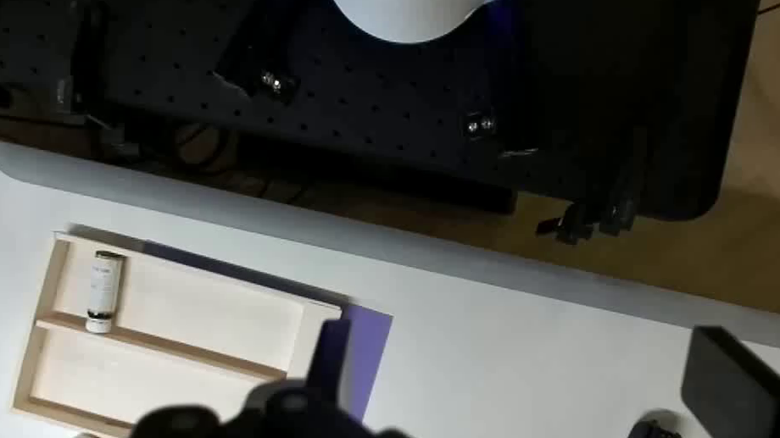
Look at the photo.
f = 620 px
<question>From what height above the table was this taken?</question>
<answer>626 mm</answer>
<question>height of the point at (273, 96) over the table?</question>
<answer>19 mm</answer>
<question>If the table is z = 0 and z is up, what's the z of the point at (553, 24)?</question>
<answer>19 mm</answer>
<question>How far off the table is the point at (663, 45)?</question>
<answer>19 mm</answer>
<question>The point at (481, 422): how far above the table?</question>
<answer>0 mm</answer>
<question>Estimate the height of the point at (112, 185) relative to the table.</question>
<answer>0 mm</answer>
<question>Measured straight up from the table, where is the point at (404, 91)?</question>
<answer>19 mm</answer>
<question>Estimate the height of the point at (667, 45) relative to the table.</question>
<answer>19 mm</answer>
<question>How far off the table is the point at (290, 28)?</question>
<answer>17 mm</answer>
